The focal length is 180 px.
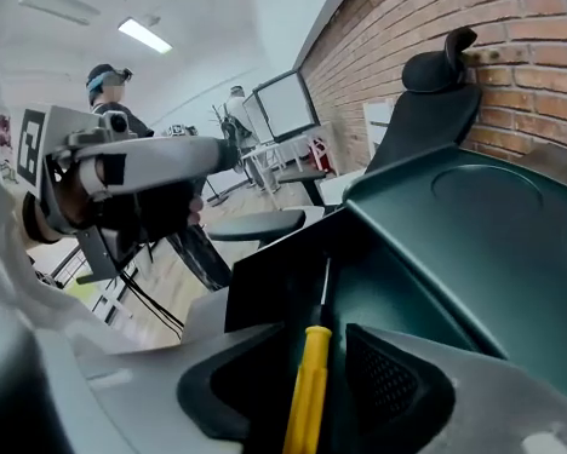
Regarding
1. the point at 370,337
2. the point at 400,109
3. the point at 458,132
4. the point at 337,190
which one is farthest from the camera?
the point at 337,190

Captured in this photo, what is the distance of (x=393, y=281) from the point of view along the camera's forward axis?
13.0 cm

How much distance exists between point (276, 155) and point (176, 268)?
7.708 ft

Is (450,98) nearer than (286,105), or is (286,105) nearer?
(450,98)

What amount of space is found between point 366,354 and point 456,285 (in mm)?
58

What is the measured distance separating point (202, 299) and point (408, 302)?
0.795 feet

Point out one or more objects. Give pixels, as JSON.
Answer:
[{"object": "screwdriver", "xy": [309, 398]}]

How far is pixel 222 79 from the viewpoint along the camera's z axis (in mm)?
2946

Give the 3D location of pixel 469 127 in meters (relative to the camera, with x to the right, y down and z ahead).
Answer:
(0.313, -0.182, 0.197)

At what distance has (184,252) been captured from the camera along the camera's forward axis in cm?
100.8

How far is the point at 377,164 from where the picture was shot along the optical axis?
2.085ft

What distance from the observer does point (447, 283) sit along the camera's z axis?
0.05 m

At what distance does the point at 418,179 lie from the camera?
0.12 meters

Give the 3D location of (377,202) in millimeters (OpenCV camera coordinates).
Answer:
(67, -18, 119)

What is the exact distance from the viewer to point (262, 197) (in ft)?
9.59

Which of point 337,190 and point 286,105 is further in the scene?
point 286,105

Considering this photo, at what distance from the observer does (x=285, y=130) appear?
4.520ft

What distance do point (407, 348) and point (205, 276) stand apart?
1232 mm
